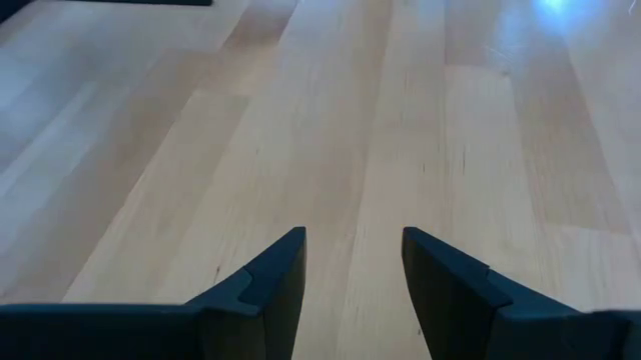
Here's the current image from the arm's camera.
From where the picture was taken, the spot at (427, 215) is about 7in away.
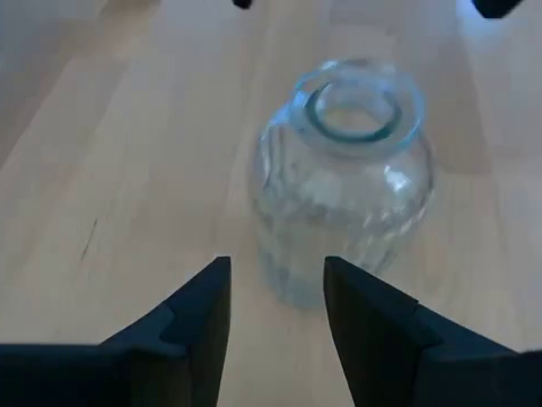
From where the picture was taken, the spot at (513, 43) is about 10in away.
